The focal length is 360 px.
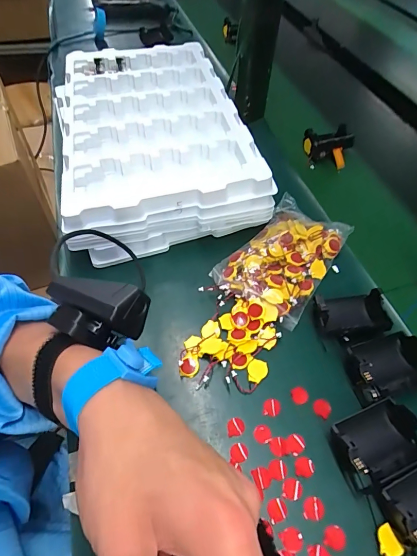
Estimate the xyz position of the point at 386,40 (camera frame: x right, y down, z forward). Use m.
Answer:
(0.681, -0.907, 1.379)

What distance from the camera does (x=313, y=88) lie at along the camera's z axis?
1.046 meters

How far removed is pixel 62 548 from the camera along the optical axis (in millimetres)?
356

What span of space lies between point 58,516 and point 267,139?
24.00 inches

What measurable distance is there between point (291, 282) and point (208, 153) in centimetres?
19.9

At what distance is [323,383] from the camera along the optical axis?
358 millimetres

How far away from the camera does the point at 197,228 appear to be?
450 mm

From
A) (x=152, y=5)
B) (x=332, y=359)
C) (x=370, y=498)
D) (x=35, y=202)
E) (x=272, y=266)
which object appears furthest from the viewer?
(x=152, y=5)

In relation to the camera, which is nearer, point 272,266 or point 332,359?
point 332,359

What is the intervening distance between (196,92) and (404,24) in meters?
1.171

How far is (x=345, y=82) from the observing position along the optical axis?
1.064m

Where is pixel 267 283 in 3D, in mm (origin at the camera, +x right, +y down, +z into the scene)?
(66, 6, 403)

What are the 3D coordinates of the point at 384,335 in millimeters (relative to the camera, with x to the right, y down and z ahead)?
(178, 58, 367)

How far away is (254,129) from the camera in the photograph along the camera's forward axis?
0.611 metres

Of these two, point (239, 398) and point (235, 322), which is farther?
point (235, 322)

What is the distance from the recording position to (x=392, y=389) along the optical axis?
0.345 metres

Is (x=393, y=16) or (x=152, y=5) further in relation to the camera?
(x=393, y=16)

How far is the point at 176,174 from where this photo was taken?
0.480 metres

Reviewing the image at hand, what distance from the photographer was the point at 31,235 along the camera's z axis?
586 millimetres

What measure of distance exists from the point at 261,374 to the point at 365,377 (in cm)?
9.6

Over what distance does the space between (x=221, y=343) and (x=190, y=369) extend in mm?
42

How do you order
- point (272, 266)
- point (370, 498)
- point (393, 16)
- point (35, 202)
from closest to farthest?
point (370, 498) < point (272, 266) < point (35, 202) < point (393, 16)

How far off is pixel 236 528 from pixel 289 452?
193mm
